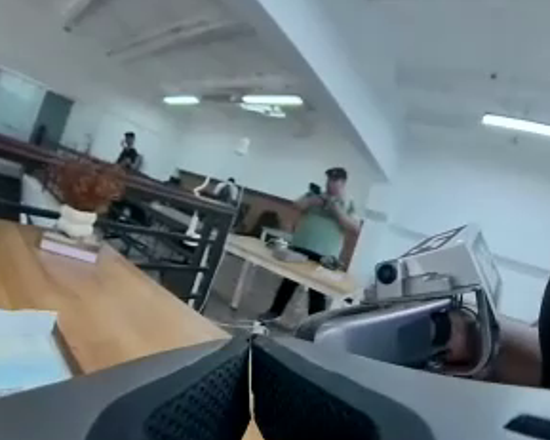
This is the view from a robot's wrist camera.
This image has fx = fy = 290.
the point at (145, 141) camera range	5.66 metres.
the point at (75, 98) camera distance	4.48 metres.
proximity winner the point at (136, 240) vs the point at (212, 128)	The point at (136, 240).
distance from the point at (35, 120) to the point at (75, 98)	0.89 metres.
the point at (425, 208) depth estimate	4.27 metres.
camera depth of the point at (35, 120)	4.06 metres.
